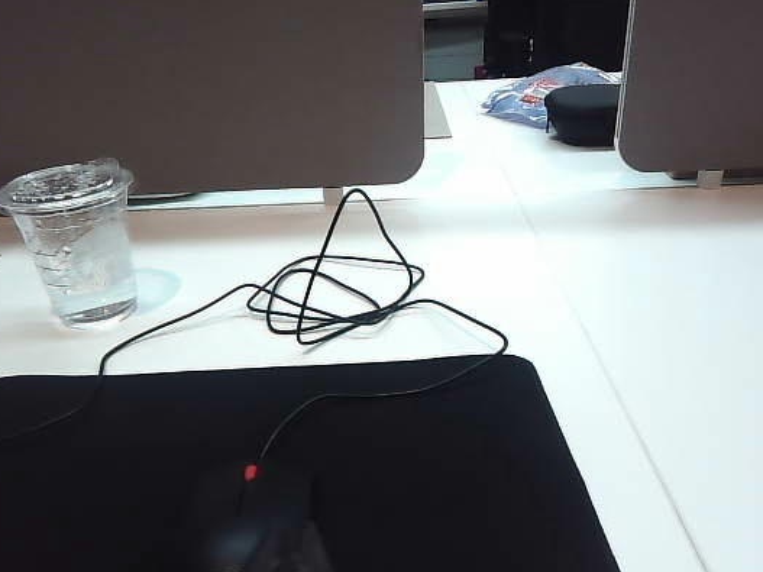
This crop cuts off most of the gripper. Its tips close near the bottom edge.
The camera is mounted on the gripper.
Relative to the end effector, the cup falls on the left.
In this image, the mouse sits on the gripper's left.
Moving straight along its axis, the tool tip reaches the level of the cup after 35.2 cm.
